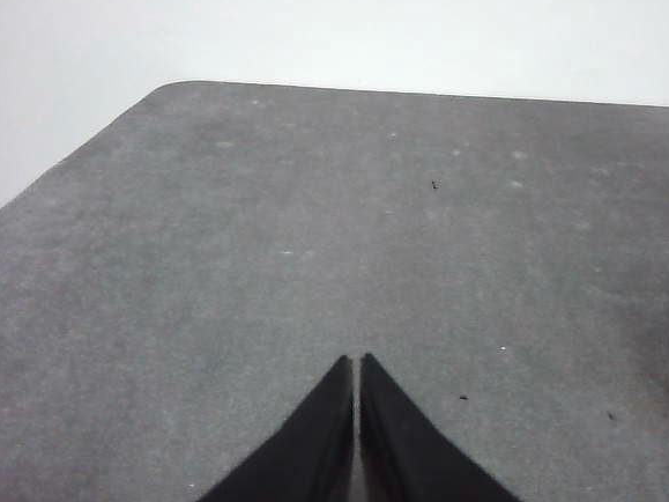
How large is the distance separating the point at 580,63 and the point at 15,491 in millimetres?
690

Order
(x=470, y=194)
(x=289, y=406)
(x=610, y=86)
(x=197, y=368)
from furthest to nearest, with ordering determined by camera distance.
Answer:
1. (x=610, y=86)
2. (x=470, y=194)
3. (x=197, y=368)
4. (x=289, y=406)

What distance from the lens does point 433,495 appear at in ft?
0.228

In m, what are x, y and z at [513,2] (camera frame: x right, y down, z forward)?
(0.212, -0.294, 0.612)

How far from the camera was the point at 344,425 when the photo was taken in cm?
9.8

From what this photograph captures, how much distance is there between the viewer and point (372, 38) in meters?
0.650

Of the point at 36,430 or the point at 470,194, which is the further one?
the point at 470,194

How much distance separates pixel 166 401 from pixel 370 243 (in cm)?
18.1

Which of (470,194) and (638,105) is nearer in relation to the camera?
(470,194)

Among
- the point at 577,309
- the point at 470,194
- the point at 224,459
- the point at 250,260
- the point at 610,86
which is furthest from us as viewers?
the point at 610,86

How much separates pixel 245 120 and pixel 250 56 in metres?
0.133

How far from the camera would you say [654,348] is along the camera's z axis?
0.298 m

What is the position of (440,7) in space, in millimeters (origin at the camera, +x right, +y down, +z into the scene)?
(127, -292, 623)

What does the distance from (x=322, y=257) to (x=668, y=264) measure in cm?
24.8

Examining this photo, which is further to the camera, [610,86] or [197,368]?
[610,86]

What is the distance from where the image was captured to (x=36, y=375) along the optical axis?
278 mm

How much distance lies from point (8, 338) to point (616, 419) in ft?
1.064

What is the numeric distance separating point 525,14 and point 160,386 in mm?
585

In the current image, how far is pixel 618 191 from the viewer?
0.463 metres

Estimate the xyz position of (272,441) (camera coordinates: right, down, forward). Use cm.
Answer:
(-1.0, 3.0, 8.5)

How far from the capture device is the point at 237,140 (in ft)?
1.783

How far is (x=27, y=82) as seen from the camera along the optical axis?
0.712 metres

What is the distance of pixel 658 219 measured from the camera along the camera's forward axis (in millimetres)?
422
